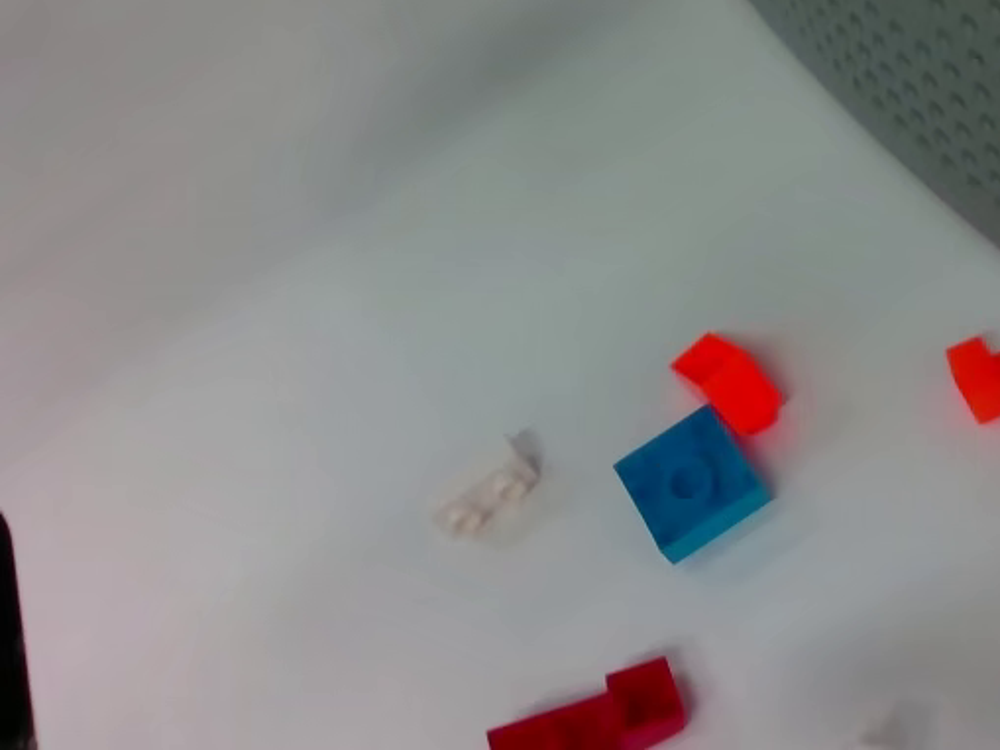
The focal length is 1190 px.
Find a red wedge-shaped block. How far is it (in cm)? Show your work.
Location: (731, 381)
Opposite edges: (712, 404), (758, 358)
Size in the image = sqrt((758 - 712)^2 + (404 - 358)^2) = 65 px
True size ≈ 1.8 cm
Depth = focal length * true size / size in the image = 1190 * 1.8 / 65 = 33.0 cm
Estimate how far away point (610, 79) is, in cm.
43.3
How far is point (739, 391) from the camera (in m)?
0.325
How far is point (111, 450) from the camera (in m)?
0.428
